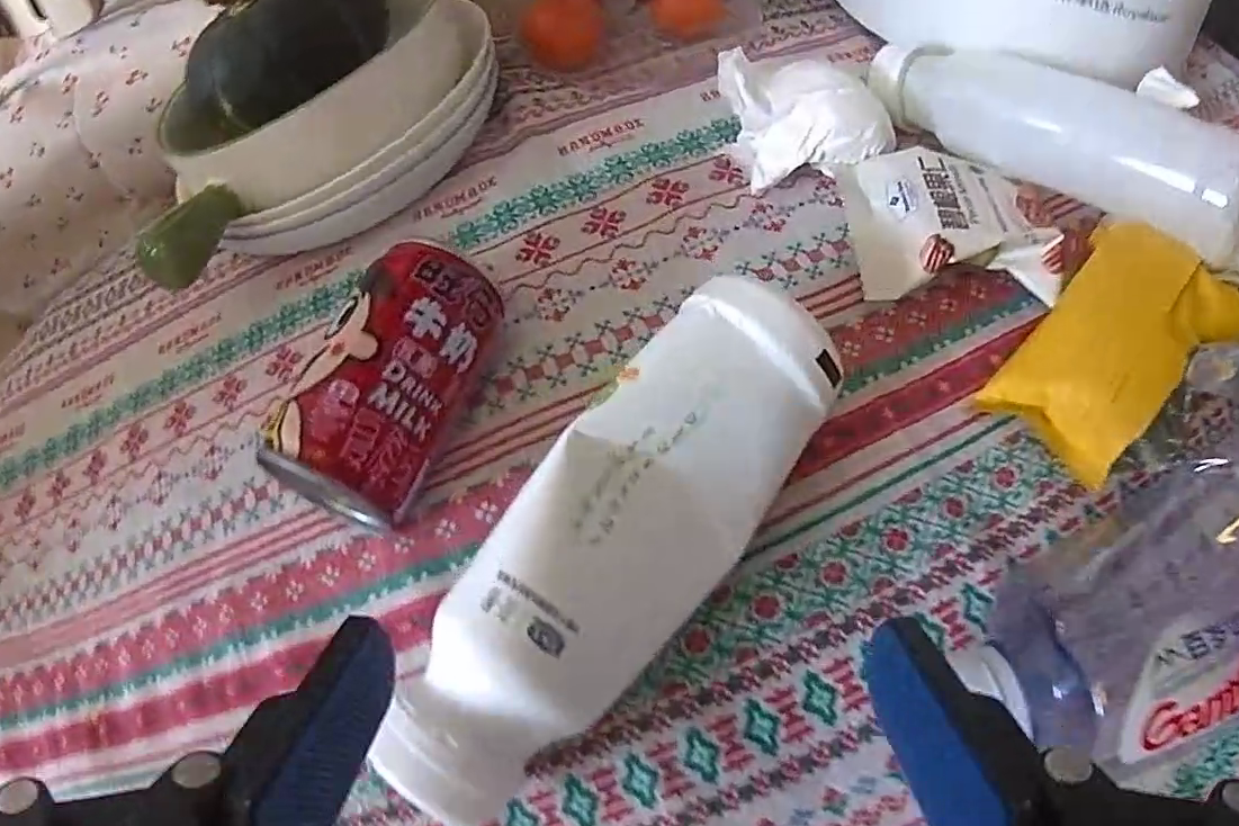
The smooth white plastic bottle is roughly 54 mm across.
